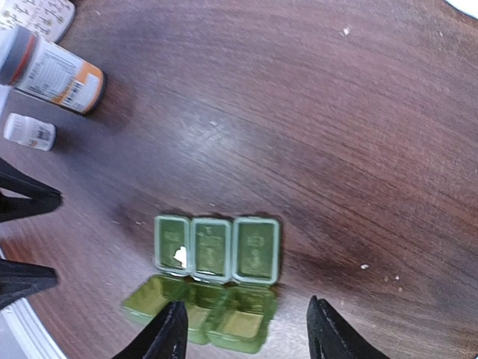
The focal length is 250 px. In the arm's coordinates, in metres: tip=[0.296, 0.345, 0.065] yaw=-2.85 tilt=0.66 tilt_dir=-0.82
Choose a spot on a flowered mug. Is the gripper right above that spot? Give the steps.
Flowered mug: at (48, 18)
Spot straight below the gripper: (275, 284)
Error right in the picture ≈ -0.294 m
Error up in the picture ≈ 0.311 m
Picture right, in the arm's axes = (cos(yaw), sin(yaw)) = (cos(-2.85), sin(-2.85)) = (-0.958, -0.287)
Picture up, in the arm's axes = (-sin(yaw), cos(yaw)) = (0.287, -0.958)
Move = error right × picture right + error up × picture up = -0.294 × (-0.958, -0.287) + 0.311 × (0.287, -0.958) = (0.371, -0.214) m
Target = tip + move = (0.296, 0.345) + (0.371, -0.214) = (0.667, 0.131) m
Length of the move = √(0.371² + (-0.214)²) = 0.428 m
Lined up (within 0.02 m)? 0.428 ≥ 0.02, so no
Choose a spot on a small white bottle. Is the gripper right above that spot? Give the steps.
Small white bottle: at (27, 131)
Spot straight below the gripper: (275, 284)
Error right in the picture ≈ -0.252 m
Error up in the picture ≈ 0.126 m
Picture right, in the arm's axes = (cos(yaw), sin(yaw)) = (cos(-2.85), sin(-2.85)) = (-0.958, -0.287)
Picture up, in the arm's axes = (-sin(yaw), cos(yaw)) = (0.287, -0.958)
Move = error right × picture right + error up × picture up = -0.252 × (-0.958, -0.287) + 0.126 × (0.287, -0.958) = (0.278, -0.048) m
Target = tip + move = (0.296, 0.345) + (0.278, -0.048) = (0.574, 0.297) m
Length of the move = √(0.278² + (-0.048)²) = 0.282 m
Lined up (within 0.02 m)? 0.282 ≥ 0.02, so no
